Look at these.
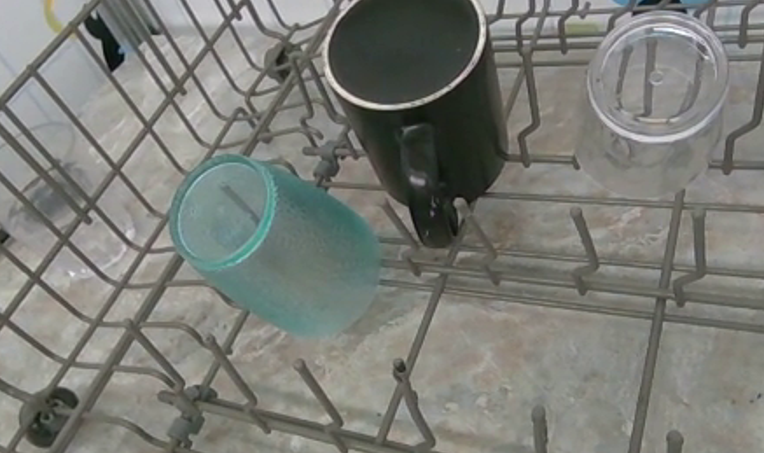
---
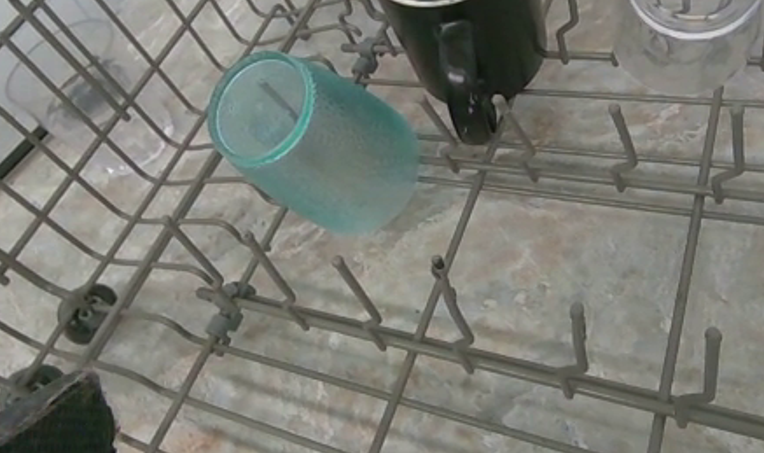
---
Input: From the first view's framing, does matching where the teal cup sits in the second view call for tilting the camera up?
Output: no
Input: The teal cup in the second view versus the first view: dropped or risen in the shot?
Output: risen
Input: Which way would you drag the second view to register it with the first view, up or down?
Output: down
